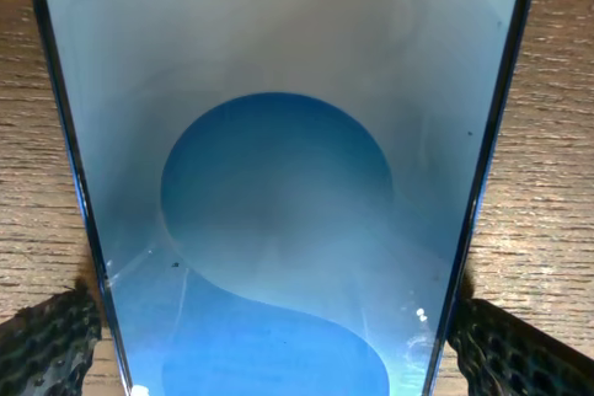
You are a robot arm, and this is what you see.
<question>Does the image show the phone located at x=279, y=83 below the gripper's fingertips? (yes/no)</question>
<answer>no</answer>
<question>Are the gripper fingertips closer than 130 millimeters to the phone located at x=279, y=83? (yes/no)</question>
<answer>yes</answer>
